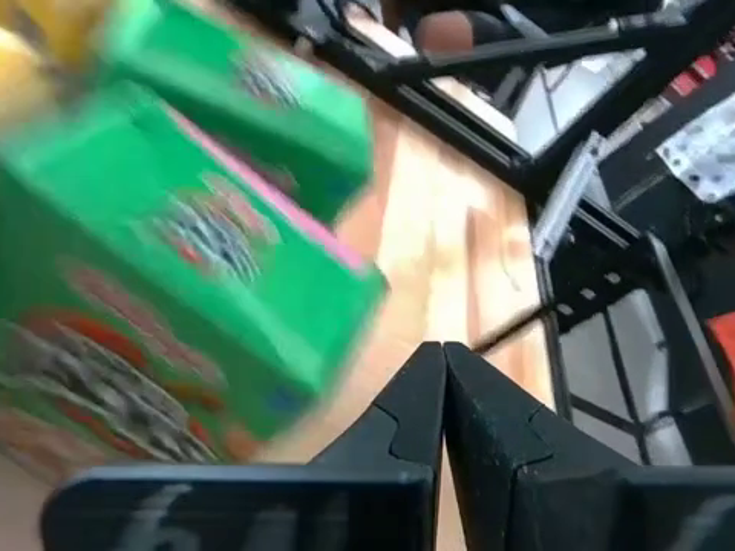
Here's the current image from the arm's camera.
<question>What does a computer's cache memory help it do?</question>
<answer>Reach frequently used data faster</answer>
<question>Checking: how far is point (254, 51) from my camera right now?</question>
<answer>143 millimetres</answer>
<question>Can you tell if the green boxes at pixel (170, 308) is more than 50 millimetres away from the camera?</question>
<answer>Yes</answer>
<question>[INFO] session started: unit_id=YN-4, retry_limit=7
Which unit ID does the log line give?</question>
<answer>YN-4</answer>
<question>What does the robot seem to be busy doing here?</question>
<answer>Probably reaching for items on a table</answer>
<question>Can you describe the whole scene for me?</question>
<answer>A dark gripper reaches in from the bottom of the view over a light wooden surface. Green boxes with printed pictures sit on the left, with something yellow behind them. On the right there is a black frame with assorted items beyond it, and much of the picture is blurred.</answer>
